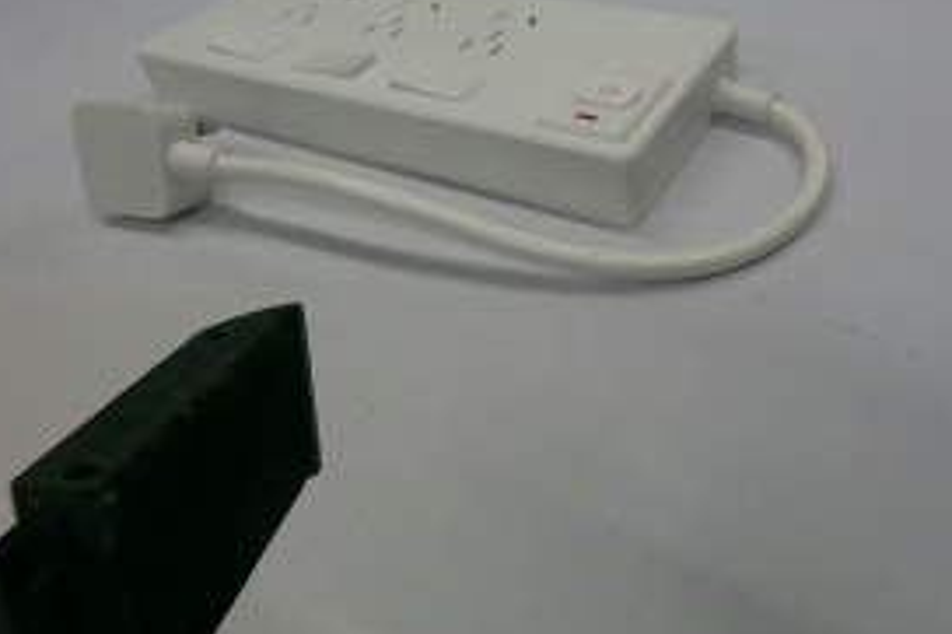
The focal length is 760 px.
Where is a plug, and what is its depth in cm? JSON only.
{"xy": [127, 134], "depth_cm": 23.0}
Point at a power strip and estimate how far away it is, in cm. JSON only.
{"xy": [530, 99], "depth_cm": 23.0}
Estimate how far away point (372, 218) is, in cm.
23.6
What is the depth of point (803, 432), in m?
0.164
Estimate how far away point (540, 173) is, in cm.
22.2
